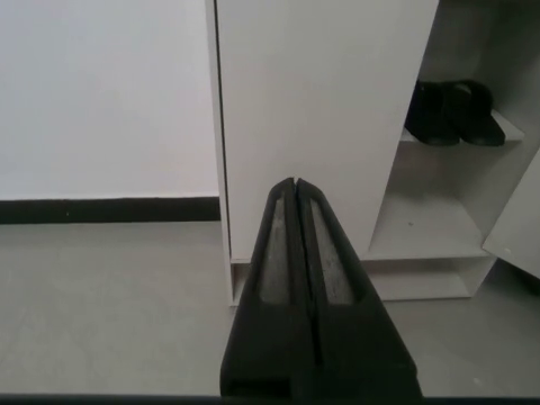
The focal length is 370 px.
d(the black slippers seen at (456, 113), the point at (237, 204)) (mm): 406
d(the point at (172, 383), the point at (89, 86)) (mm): 583
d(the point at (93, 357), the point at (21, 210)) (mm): 419
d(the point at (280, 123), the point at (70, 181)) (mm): 595
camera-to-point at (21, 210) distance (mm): 868
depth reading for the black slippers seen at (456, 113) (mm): 634
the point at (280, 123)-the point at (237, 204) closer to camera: point at (280, 123)
